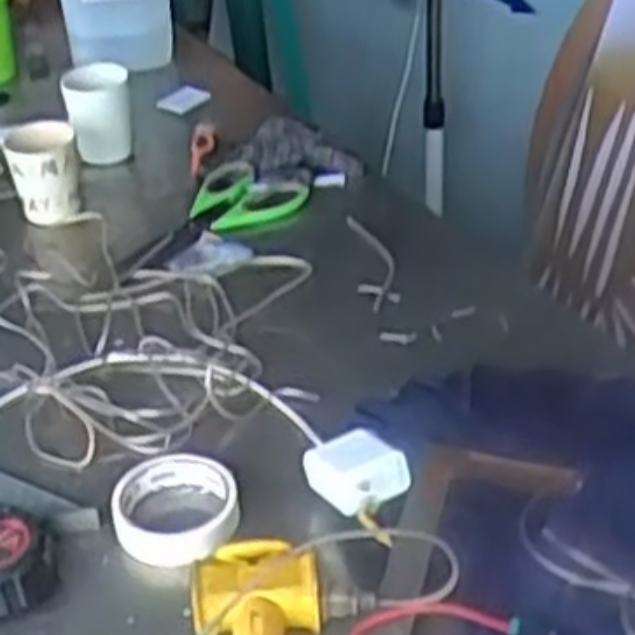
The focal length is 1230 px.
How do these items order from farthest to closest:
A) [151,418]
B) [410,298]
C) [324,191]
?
[324,191]
[410,298]
[151,418]

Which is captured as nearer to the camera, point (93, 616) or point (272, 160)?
point (93, 616)

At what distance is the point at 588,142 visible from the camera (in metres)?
1.817

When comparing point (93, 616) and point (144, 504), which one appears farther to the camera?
point (144, 504)

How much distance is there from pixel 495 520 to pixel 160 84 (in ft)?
3.662

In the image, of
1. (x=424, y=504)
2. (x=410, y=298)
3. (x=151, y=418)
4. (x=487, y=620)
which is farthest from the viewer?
(x=410, y=298)

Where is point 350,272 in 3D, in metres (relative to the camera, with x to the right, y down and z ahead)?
(0.031, -0.043, 1.188)

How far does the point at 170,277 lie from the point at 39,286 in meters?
0.130

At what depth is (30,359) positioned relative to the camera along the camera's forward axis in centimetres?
107.5

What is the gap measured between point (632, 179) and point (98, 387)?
3.511 feet

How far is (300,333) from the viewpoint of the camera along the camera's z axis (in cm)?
109.9

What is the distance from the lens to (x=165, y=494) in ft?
3.072

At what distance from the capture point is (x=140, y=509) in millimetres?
951

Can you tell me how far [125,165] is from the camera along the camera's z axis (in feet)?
4.865

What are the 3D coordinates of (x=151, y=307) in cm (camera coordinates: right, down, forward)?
(-15.6, -1.0, 115.5)

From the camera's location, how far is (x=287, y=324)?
43.29 inches

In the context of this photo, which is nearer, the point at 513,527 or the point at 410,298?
the point at 513,527

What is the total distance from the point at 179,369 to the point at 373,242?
282mm

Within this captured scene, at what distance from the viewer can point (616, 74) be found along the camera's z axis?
1.702 m

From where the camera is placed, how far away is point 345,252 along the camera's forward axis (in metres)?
1.222

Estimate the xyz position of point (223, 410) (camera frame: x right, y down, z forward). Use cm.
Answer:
(-7.8, 7.7, 101.6)

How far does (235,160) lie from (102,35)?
45.1 cm

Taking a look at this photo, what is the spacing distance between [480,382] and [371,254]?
0.276 meters
